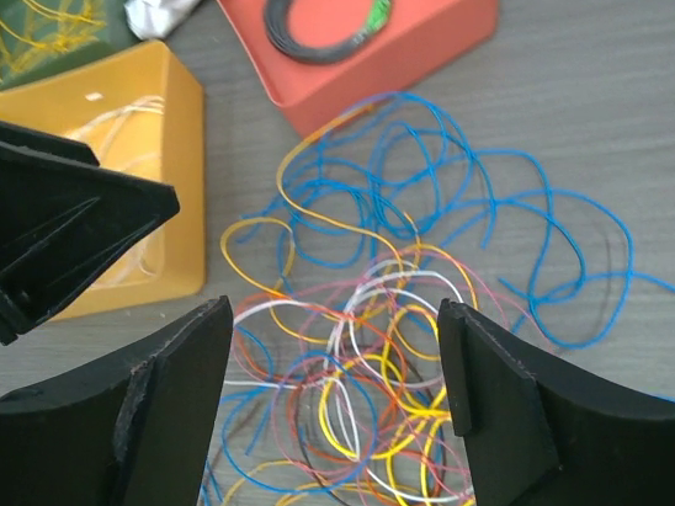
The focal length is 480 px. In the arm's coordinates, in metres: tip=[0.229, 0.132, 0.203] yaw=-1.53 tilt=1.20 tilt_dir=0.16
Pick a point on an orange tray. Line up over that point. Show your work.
Orange tray: at (434, 19)
Spot straight below the gripper: (427, 367)
Offset right in the picture ~ 0.025 m
Offset up in the picture ~ 0.226 m
Picture right, in the arm's axes = (cos(yaw), sin(yaw)) = (cos(-1.53), sin(-1.53)) = (0.041, -0.999)
Picture up, in the arm's axes = (-sin(yaw), cos(yaw)) = (0.999, 0.041)
Move = offset right * picture right + offset up * picture up = 0.025 * (0.041, -0.999) + 0.226 * (0.999, 0.041) = (0.227, -0.016) m
Target = tip + move = (0.229, 0.132) + (0.227, -0.016) = (0.456, 0.116) m
Length of the move = sqrt(0.227**2 + (-0.016)**2) = 0.228 m
Already lined up (within 0.02 m)? 0.228 >= 0.02, so no
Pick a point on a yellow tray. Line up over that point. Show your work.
Yellow tray: at (105, 86)
Spot straight below the gripper: (427, 367)
Offset right in the picture ~ -0.258 m
Offset up in the picture ~ 0.240 m
Picture right, in the arm's axes = (cos(yaw), sin(yaw)) = (cos(-1.53), sin(-1.53)) = (0.041, -0.999)
Picture up, in the arm's axes = (-sin(yaw), cos(yaw)) = (0.999, 0.041)
Move = offset right * picture right + offset up * picture up = -0.258 * (0.041, -0.999) + 0.240 * (0.999, 0.041) = (0.229, 0.268) m
Target = tip + move = (0.229, 0.132) + (0.229, 0.268) = (0.458, 0.400) m
Length of the move = sqrt(0.229**2 + 0.268**2) = 0.353 m
Already lined up (within 0.02 m)? 0.353 >= 0.02, so no
